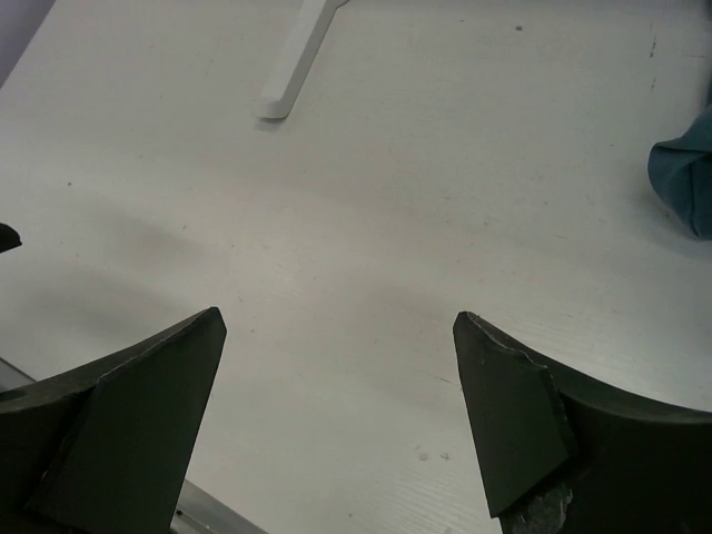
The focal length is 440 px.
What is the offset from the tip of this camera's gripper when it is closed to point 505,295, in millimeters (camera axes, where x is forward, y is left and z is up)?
(179, -119, 0)

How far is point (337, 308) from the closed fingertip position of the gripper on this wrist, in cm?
21.9

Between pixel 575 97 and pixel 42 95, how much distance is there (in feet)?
2.236

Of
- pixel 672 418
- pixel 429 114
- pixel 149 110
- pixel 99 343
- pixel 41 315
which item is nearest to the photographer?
pixel 672 418

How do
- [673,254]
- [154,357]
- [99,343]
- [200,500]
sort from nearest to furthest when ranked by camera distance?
[154,357], [673,254], [200,500], [99,343]

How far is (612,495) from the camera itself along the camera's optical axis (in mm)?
62

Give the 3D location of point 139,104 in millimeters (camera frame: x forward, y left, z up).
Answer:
(536, 269, 211)

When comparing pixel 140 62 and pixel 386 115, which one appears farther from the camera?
pixel 140 62

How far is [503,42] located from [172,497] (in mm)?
437

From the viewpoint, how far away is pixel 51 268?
19.37 inches

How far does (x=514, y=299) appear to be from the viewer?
32.6 cm

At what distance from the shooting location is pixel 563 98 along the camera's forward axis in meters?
0.364

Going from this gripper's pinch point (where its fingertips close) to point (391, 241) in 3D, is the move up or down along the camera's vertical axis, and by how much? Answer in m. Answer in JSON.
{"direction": "up", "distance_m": 0.044}

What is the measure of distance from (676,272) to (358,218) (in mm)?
242

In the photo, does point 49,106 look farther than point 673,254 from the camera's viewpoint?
Yes

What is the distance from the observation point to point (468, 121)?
38.5cm

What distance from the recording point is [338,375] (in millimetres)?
349

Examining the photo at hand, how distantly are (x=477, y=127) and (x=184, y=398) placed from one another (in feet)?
1.131

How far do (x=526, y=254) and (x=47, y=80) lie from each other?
0.691 m

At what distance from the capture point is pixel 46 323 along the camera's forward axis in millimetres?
469

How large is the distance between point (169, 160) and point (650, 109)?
46.5 cm

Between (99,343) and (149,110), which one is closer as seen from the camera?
(99,343)

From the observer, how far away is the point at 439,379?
0.324 m

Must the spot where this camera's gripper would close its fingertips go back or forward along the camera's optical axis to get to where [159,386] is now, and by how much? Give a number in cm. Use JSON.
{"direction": "back", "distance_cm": 4.5}

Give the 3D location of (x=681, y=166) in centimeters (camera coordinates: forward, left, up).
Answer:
(25.9, -19.6, 6.5)

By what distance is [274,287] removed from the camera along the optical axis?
394mm

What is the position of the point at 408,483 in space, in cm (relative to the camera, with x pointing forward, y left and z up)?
(30.9, -3.7, -14.9)
